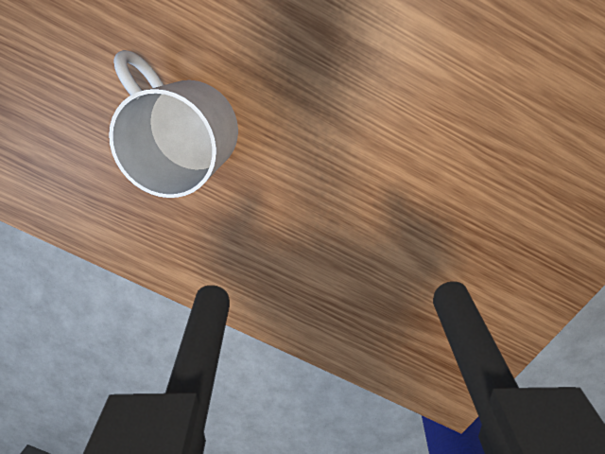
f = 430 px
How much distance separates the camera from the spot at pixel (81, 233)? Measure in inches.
Close to 19.1 in.
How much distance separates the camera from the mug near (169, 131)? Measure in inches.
Close to 16.7 in.
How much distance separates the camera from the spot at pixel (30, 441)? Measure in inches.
Close to 65.3 in.
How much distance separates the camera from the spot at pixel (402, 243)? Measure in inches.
Close to 17.9 in.
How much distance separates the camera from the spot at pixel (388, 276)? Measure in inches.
Close to 18.6 in.
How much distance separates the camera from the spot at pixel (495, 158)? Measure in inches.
Close to 16.2 in.
